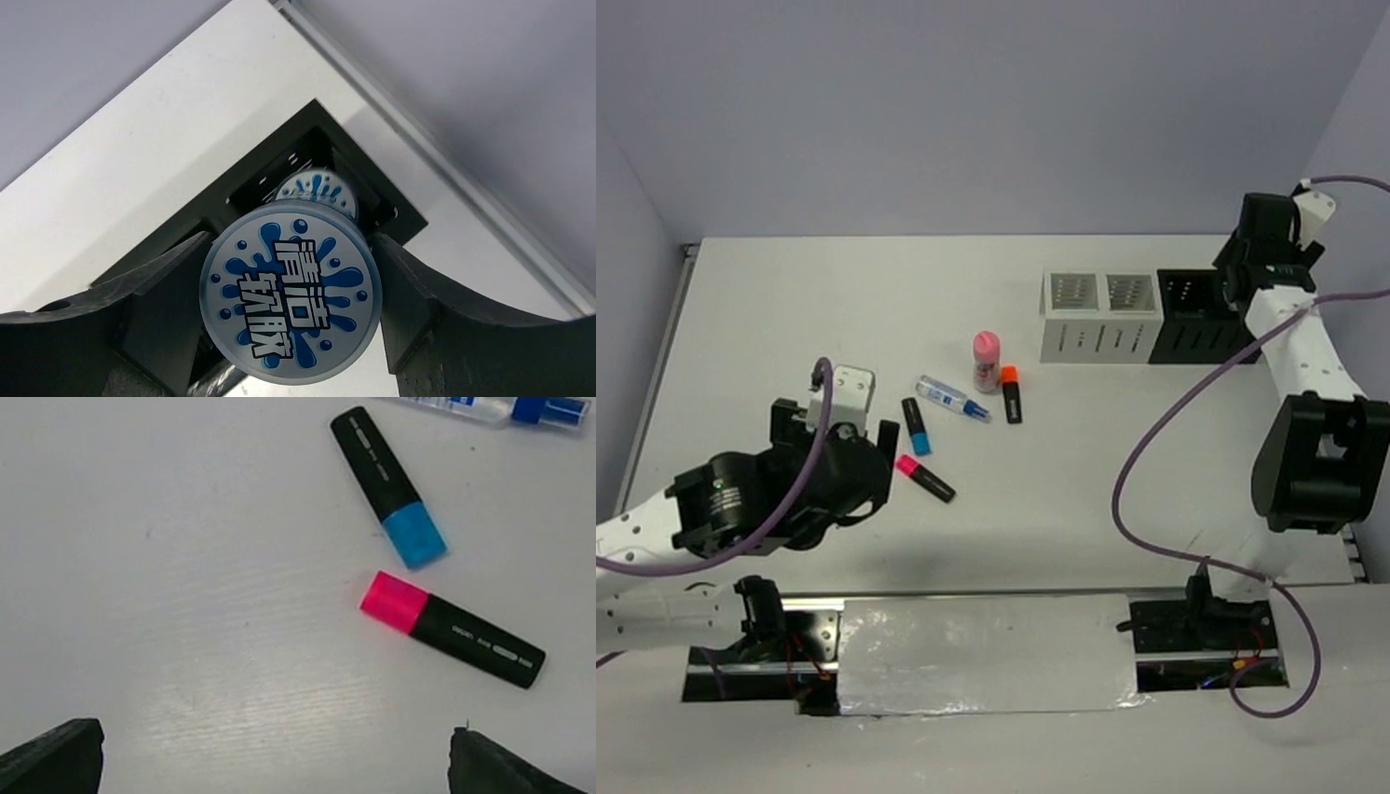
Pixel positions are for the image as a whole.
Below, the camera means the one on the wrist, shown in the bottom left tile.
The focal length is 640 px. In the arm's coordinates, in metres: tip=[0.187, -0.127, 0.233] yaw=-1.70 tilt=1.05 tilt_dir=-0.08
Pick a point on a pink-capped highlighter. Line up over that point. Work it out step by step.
Pink-capped highlighter: at (453, 627)
Where the gripper would land: (326, 761)
Gap right in the image: about 0.072 m
Gap up in the image: about 0.073 m
Image right, in the arm's axes = (cos(yaw), sin(yaw)) = (cos(-1.70), sin(-1.70)) = (-0.129, -0.992)
Image up, in the arm's axes = (-sin(yaw), cos(yaw)) = (0.992, -0.129)
Move = gap right * image right + gap up * image up = 0.072 * (-0.129, -0.992) + 0.073 * (0.992, -0.129) = (0.063, -0.081) m
Goal = tip + move = (0.187, -0.127) + (0.063, -0.081) = (0.250, -0.208) m
Length of the move = sqrt(0.063^2 + (-0.081)^2) = 0.103 m
Lined up before moving (within 0.02 m)? 0.103 >= 0.02, so no
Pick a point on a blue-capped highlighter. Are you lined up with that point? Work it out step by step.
Blue-capped highlighter: at (389, 487)
Where the gripper would land: (326, 761)
Gap right in the image: about 0.038 m
Gap up in the image: about 0.156 m
Image right, in the arm's axes = (cos(yaw), sin(yaw)) = (cos(-1.70), sin(-1.70)) = (-0.129, -0.992)
Image up, in the arm's axes = (-sin(yaw), cos(yaw)) = (0.992, -0.129)
Move = gap right * image right + gap up * image up = 0.038 * (-0.129, -0.992) + 0.156 * (0.992, -0.129) = (0.150, -0.058) m
Goal = tip + move = (0.187, -0.127) + (0.150, -0.058) = (0.337, -0.185) m
Length of the move = sqrt(0.150^2 + (-0.058)^2) = 0.161 m
Lined up (within 0.02 m)? 0.161 >= 0.02, so no
